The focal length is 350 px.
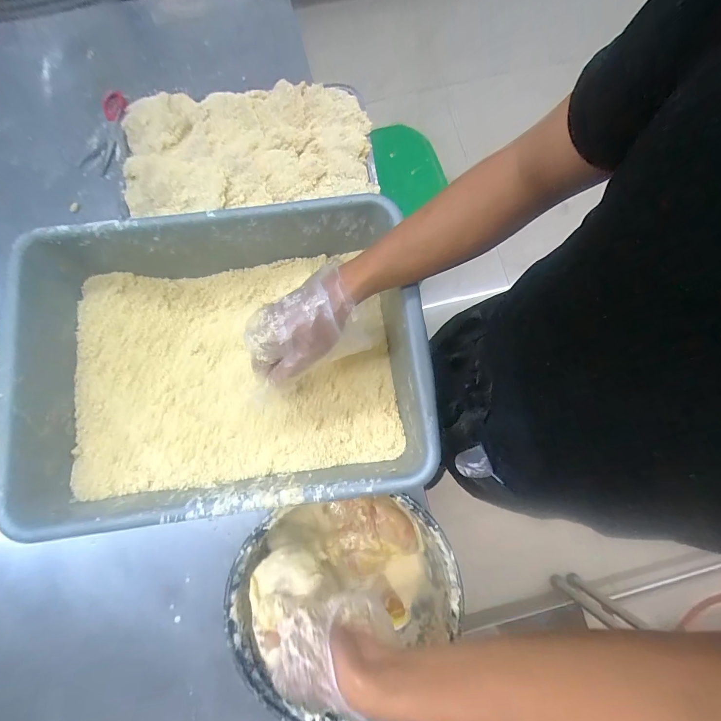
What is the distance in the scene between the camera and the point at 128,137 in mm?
533

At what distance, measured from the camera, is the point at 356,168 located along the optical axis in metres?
0.52

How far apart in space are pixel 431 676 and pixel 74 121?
910mm

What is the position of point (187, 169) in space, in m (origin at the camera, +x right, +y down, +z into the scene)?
(-0.237, -0.262, 0.486)

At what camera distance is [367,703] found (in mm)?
277

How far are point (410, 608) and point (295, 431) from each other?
0.27m

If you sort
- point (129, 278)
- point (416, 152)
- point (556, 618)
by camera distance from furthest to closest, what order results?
point (556, 618), point (416, 152), point (129, 278)

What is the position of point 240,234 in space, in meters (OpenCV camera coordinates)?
(-0.148, -0.156, 0.438)

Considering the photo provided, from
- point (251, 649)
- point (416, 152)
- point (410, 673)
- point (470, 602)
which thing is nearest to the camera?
point (410, 673)

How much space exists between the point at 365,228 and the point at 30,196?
572 millimetres

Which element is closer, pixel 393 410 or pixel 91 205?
pixel 393 410

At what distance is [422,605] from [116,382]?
0.48 m

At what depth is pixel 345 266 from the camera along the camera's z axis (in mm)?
371

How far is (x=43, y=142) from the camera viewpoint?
1.926 feet

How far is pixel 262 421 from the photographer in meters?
0.46

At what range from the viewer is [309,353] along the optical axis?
35.3 centimetres

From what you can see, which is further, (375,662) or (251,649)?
(251,649)

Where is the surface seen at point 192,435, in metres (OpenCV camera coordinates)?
(-0.210, 0.093, 0.444)

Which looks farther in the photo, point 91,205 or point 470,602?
point 470,602

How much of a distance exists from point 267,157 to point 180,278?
213mm

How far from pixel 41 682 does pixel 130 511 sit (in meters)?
0.33

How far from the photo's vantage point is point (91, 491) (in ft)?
1.39

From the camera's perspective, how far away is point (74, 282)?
465mm
